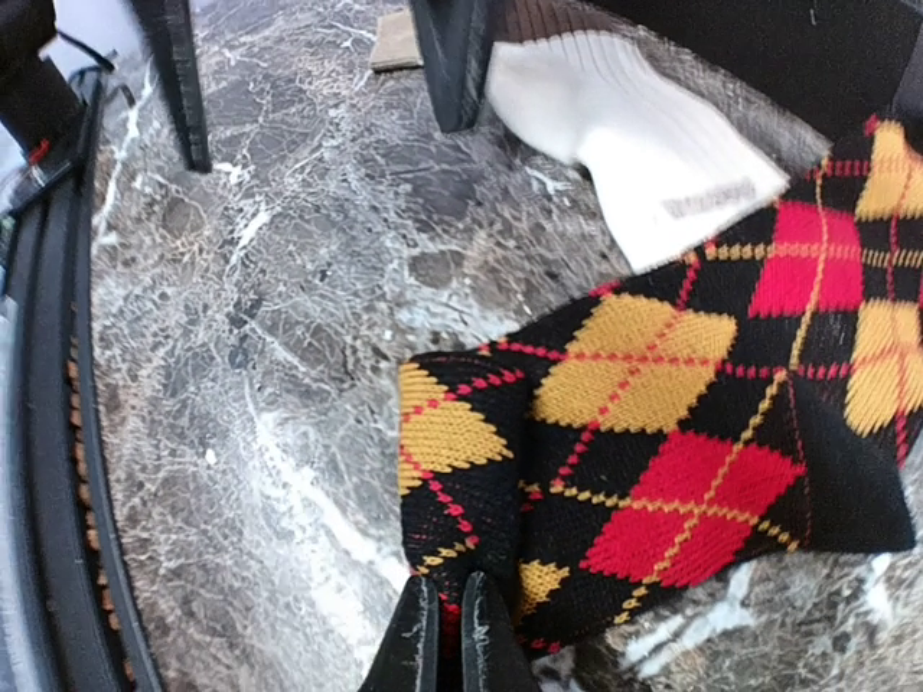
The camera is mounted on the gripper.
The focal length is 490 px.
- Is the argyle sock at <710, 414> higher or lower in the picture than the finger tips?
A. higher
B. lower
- A
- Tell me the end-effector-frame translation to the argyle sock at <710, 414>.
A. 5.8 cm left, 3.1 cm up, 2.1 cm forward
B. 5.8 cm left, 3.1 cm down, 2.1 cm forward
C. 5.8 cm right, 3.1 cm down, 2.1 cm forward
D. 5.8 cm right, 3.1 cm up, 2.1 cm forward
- D
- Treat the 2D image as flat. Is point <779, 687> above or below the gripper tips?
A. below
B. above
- A
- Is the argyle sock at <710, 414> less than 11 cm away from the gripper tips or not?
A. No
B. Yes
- B
